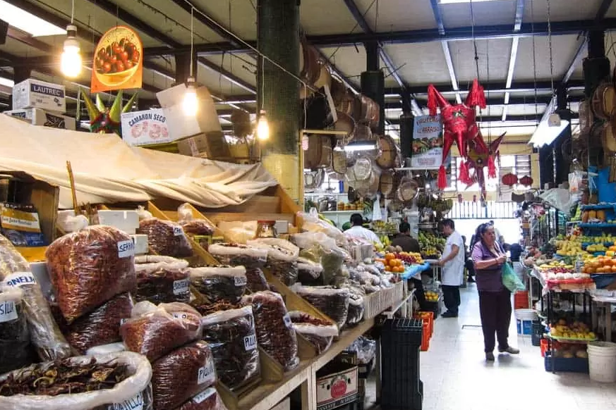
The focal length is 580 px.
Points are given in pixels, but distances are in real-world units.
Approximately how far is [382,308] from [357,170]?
514 centimetres

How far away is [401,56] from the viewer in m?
11.5

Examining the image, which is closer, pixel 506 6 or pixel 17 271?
pixel 17 271

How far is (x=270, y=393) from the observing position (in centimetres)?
255

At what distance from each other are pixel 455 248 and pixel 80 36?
23.7 feet

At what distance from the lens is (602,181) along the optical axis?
10244 millimetres

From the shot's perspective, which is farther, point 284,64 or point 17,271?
point 284,64

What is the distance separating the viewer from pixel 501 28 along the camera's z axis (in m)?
9.41

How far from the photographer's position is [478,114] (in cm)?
1687

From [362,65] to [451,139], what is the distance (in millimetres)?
3821

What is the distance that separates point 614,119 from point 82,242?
7.25 meters

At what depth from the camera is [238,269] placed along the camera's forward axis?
2.90m

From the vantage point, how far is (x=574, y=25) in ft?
30.4

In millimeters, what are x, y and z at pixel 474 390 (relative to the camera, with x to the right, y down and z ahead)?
(1633, 1824, 5752)

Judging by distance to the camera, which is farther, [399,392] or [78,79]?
[78,79]

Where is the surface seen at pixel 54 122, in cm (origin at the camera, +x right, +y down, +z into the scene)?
(-177, -58, 408)

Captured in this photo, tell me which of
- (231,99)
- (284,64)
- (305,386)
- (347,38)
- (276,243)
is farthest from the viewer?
(231,99)

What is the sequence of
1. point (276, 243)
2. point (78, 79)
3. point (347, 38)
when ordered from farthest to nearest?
point (78, 79) > point (347, 38) > point (276, 243)

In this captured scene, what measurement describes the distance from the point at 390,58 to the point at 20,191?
9918 mm

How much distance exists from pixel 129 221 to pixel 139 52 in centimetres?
250

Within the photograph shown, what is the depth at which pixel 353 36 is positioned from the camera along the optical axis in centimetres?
995

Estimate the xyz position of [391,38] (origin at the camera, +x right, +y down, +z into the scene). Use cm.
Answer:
(141, -280, 980)

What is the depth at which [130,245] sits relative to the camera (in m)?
2.14
